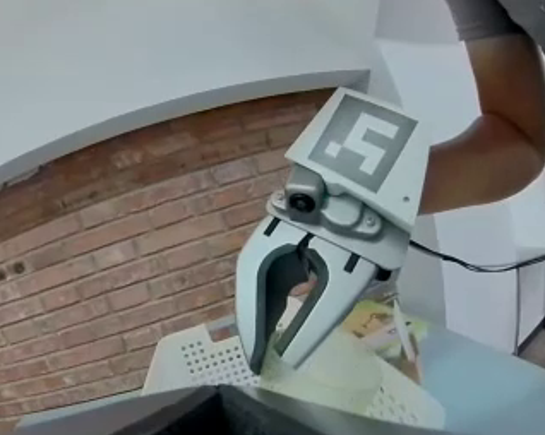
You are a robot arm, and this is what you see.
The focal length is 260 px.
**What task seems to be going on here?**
Handling objects with a hand-held gripper

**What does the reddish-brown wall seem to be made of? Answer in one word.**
Brick

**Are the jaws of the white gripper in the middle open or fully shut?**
The gripper's jaws are open, with a gap between them.

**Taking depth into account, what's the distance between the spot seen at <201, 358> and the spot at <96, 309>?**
35.5 centimetres

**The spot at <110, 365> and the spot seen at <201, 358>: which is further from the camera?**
the spot at <110, 365>

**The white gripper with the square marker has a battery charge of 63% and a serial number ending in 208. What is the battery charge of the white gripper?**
63%

